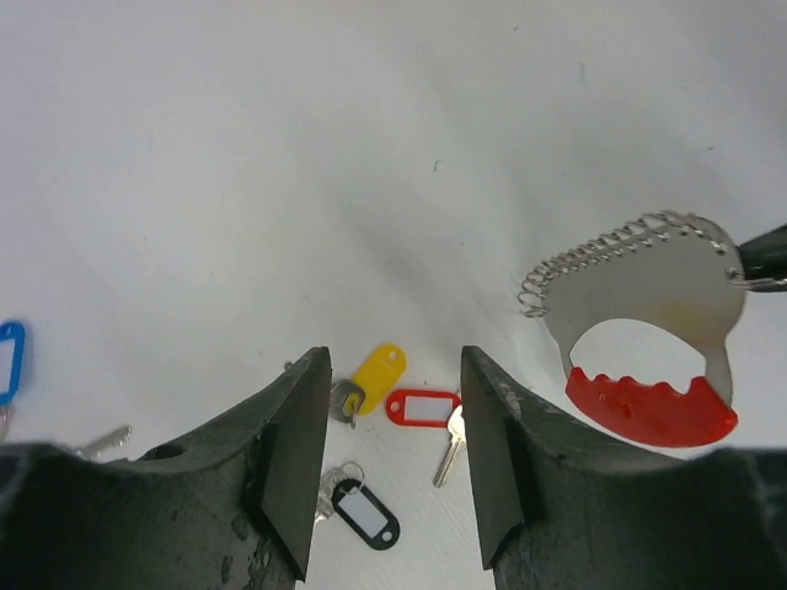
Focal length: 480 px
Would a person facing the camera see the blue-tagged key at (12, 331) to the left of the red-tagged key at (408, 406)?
no

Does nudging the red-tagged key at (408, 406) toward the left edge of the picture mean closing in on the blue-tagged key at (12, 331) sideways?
yes

